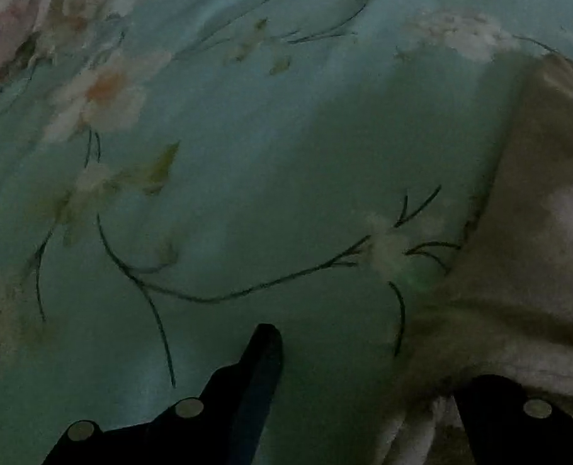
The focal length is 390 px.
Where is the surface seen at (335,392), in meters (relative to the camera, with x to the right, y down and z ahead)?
(0.014, 0.052, 0.119)

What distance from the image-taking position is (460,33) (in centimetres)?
21.3

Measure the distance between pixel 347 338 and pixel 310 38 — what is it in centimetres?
17.3

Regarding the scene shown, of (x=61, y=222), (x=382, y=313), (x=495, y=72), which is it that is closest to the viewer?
(x=382, y=313)

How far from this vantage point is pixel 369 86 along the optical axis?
0.623 ft

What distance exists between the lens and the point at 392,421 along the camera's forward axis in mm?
108

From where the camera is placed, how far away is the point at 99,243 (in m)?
0.158

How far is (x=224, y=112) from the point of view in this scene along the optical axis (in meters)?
0.191

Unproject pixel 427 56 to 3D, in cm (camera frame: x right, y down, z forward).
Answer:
(7.8, -10.4, 20.0)

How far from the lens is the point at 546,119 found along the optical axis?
0.525 feet

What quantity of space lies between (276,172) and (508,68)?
15.8 cm

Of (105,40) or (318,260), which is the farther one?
(105,40)

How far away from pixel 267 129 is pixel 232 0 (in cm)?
14.5

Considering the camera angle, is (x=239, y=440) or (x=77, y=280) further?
(x=77, y=280)

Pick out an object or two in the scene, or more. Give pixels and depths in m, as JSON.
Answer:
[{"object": "pale blue floral bedsheet", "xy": [220, 163], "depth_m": 0.175}]

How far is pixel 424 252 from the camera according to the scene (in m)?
0.145

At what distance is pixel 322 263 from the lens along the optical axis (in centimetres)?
14.5
